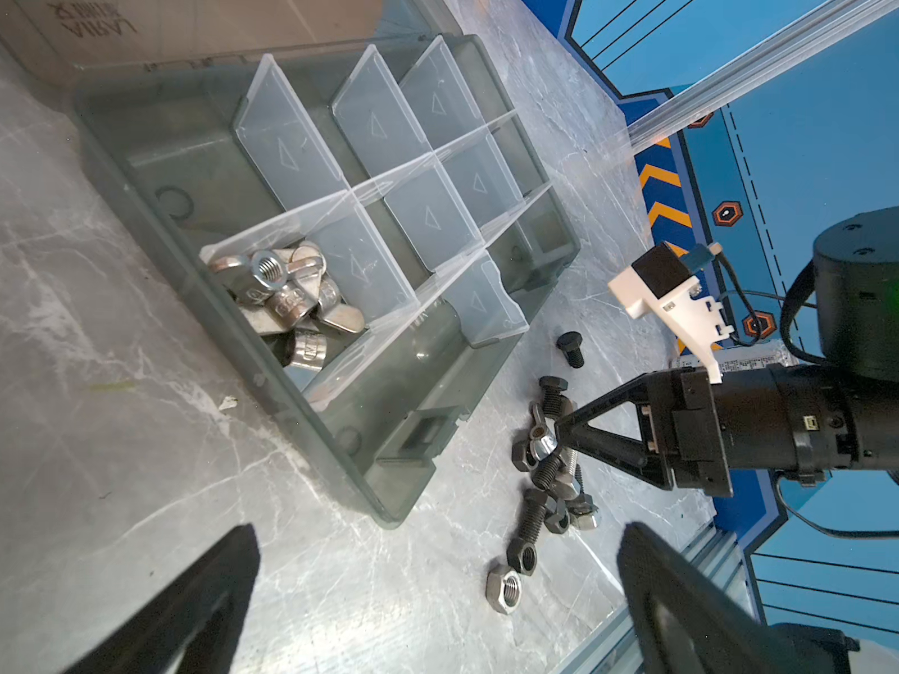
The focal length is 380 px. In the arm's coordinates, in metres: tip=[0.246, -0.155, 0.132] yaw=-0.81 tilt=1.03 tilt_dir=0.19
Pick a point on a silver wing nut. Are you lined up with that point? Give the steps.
Silver wing nut: at (543, 446)
Spot straight below the gripper: (264, 514)
Gap right in the picture: about 0.210 m
Gap up in the picture: about 0.036 m
Picture right, in the arm's axes = (cos(yaw), sin(yaw)) = (cos(-0.81), sin(-0.81)) = (0.689, -0.724)
Picture up, in the arm's axes = (-sin(yaw), cos(yaw)) = (0.724, 0.689)
Move = gap right * picture right + gap up * picture up = 0.210 * (0.689, -0.724) + 0.036 * (0.724, 0.689) = (0.171, -0.127) m
Goal = tip + move = (0.246, -0.155) + (0.171, -0.127) = (0.417, -0.282) m
Distance to move = sqrt(0.171^2 + (-0.127)^2) = 0.213 m
Lined up (within 0.02 m)? 0.213 >= 0.02, so no
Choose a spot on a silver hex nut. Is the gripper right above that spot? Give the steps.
Silver hex nut: at (504, 590)
Spot straight below the gripper: (264, 514)
Gap right in the picture: about 0.160 m
Gap up in the picture: about -0.053 m
Picture right, in the arm's axes = (cos(yaw), sin(yaw)) = (cos(-0.81), sin(-0.81)) = (0.689, -0.724)
Picture up, in the arm's axes = (-sin(yaw), cos(yaw)) = (0.724, 0.689)
Move = gap right * picture right + gap up * picture up = 0.160 * (0.689, -0.724) + (-0.053) * (0.724, 0.689) = (0.072, -0.152) m
Goal = tip + move = (0.246, -0.155) + (0.072, -0.152) = (0.318, -0.307) m
Distance to move = sqrt(0.072^2 + (-0.152)^2) = 0.168 m
Lined up (within 0.02 m)? 0.168 >= 0.02, so no
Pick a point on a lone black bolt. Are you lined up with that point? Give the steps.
Lone black bolt: at (571, 347)
Spot straight below the gripper: (264, 514)
Gap right in the picture: about 0.274 m
Gap up in the picture: about 0.128 m
Picture right, in the arm's axes = (cos(yaw), sin(yaw)) = (cos(-0.81), sin(-0.81)) = (0.689, -0.724)
Picture up, in the arm's axes = (-sin(yaw), cos(yaw)) = (0.724, 0.689)
Move = gap right * picture right + gap up * picture up = 0.274 * (0.689, -0.724) + 0.128 * (0.724, 0.689) = (0.281, -0.110) m
Goal = tip + move = (0.246, -0.155) + (0.281, -0.110) = (0.527, -0.265) m
Distance to move = sqrt(0.281^2 + (-0.110)^2) = 0.302 m
Lined up (within 0.02 m)? 0.302 >= 0.02, so no
